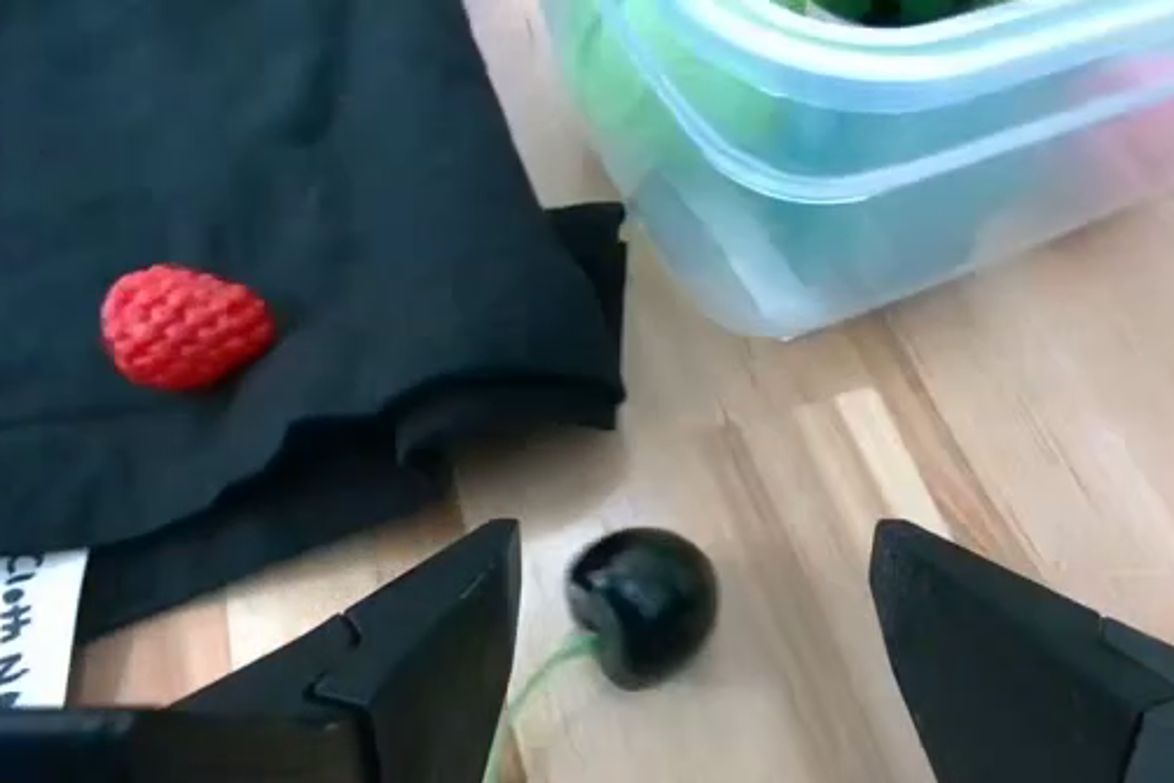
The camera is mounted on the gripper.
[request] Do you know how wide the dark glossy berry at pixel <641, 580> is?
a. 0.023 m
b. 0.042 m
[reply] a. 0.023 m
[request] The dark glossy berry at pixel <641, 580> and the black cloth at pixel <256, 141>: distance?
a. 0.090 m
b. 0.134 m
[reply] b. 0.134 m
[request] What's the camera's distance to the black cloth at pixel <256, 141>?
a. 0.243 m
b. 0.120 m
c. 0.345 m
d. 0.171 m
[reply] d. 0.171 m
